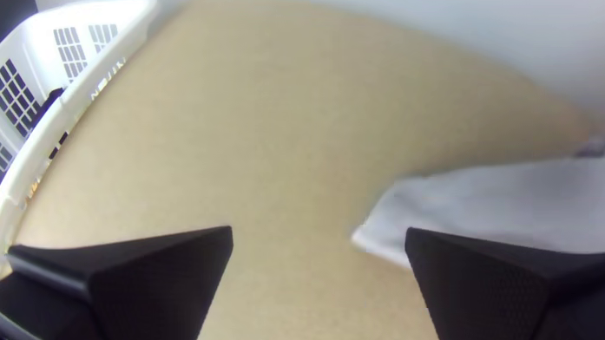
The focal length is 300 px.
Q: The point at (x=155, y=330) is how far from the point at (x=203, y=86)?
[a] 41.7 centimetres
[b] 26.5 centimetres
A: b
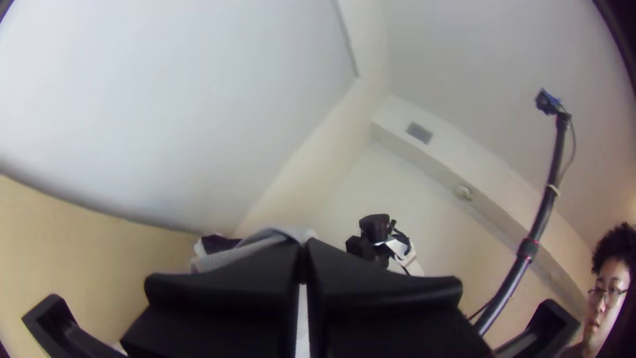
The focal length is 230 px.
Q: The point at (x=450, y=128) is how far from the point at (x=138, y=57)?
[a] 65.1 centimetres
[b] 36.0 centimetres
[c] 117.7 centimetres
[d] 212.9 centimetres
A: d
